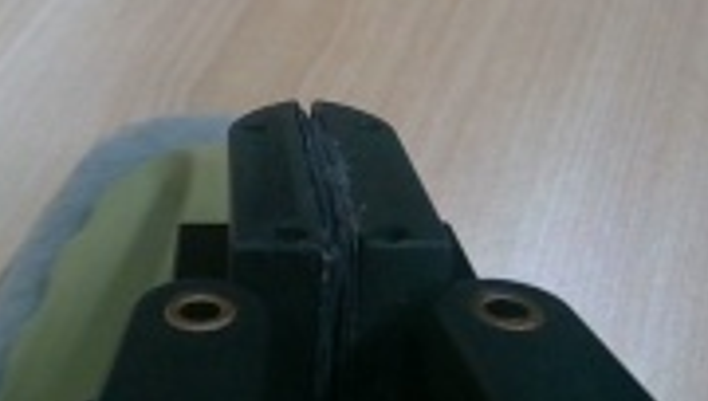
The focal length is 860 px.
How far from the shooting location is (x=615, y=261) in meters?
0.209

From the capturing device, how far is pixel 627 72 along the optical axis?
0.237 m

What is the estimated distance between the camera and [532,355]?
7.2 cm

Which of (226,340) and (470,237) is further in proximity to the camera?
(470,237)

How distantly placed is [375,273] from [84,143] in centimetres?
12.2

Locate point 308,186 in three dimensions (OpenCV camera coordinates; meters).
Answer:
(-0.005, -0.002, 0.096)

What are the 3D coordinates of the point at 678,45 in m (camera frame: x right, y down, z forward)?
(0.087, -0.043, 0.246)

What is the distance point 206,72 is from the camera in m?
0.204

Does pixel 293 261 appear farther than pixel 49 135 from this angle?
No

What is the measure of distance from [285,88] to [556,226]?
0.071m

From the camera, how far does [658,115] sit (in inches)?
9.15

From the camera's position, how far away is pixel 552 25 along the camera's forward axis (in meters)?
0.238

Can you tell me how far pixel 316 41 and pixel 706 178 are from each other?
10.2 cm

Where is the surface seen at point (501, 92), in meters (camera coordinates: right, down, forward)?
(0.036, -0.028, 0.223)

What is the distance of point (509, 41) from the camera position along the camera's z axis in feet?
0.761

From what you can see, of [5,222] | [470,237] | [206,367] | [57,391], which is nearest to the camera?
[206,367]

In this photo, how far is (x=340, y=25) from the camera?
22.1cm

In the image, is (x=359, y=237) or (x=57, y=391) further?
(x=57, y=391)

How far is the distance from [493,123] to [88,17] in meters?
0.104

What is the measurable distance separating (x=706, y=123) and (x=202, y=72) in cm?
13.0

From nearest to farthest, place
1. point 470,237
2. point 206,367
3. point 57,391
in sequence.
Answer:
point 206,367 → point 57,391 → point 470,237

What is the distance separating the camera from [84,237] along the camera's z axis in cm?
15.1

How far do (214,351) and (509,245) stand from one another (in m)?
0.142
